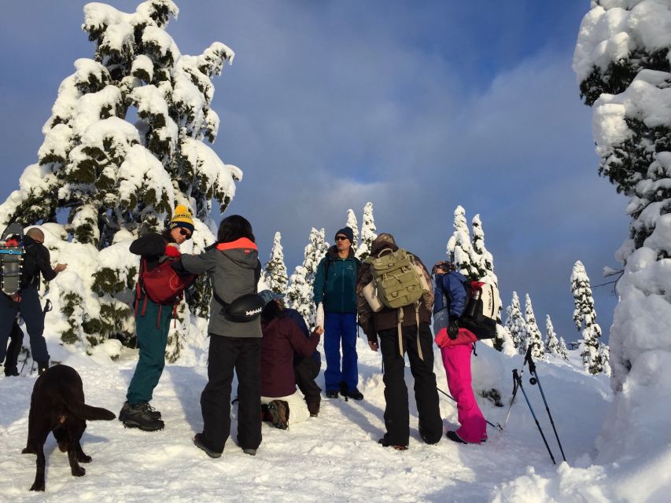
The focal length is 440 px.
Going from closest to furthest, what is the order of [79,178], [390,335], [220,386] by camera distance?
[220,386] → [390,335] → [79,178]

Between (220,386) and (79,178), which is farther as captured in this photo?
(79,178)

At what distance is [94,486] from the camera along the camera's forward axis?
11.3 feet

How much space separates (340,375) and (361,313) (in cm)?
224

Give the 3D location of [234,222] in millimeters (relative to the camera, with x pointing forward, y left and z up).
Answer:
(4711, 1078, 307)

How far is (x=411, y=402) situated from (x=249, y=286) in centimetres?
372

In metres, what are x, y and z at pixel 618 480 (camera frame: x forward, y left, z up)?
(2.78, -1.79, -1.45)

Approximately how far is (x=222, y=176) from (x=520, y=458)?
11959mm

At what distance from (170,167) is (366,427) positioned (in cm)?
1154

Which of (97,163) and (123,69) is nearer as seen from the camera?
(97,163)

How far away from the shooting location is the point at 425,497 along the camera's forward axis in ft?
11.7

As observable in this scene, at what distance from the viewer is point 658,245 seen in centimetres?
512

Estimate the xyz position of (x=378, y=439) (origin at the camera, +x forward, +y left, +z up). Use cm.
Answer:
(531, -52, -227)

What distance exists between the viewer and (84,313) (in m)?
11.2

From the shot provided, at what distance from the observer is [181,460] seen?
4.20 m

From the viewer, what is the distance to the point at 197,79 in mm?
16078

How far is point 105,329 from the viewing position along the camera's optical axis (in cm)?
1150

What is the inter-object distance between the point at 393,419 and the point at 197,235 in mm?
9574

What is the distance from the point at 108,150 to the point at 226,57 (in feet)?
25.6

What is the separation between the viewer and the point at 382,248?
5438mm

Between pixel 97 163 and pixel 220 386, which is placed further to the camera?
pixel 97 163

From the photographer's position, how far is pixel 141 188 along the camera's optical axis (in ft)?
38.0

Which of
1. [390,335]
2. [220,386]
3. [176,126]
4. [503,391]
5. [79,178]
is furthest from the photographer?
[176,126]
